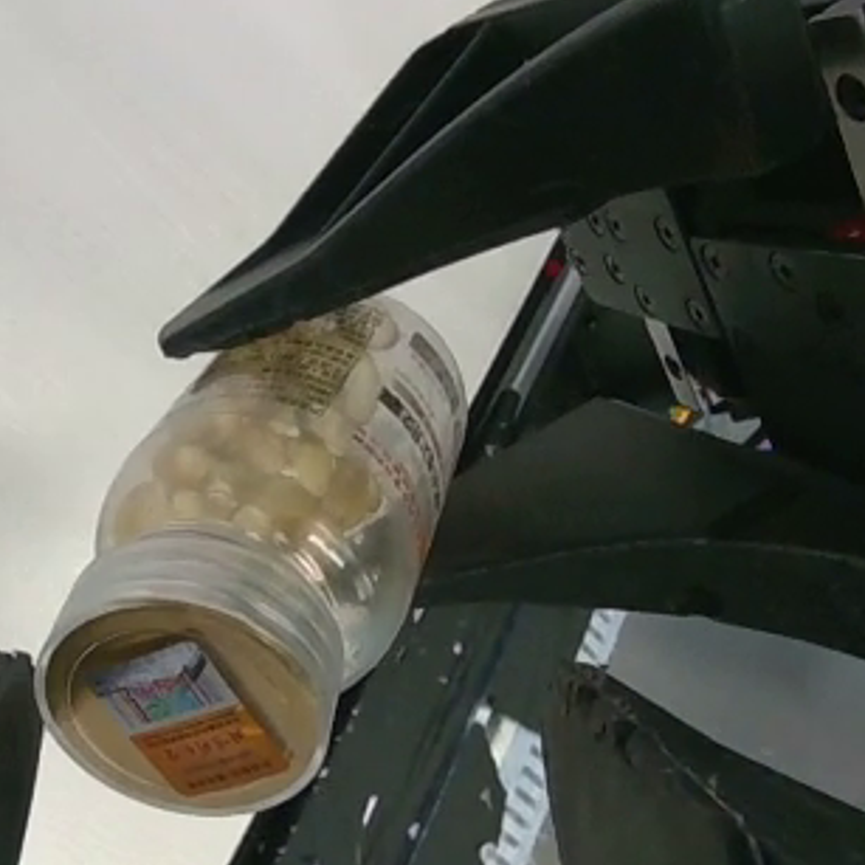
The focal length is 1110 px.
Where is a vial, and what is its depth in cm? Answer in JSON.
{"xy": [243, 587], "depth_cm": 14.2}
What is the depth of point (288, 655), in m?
0.139
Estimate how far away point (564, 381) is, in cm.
57.3
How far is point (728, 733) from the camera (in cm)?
63.3
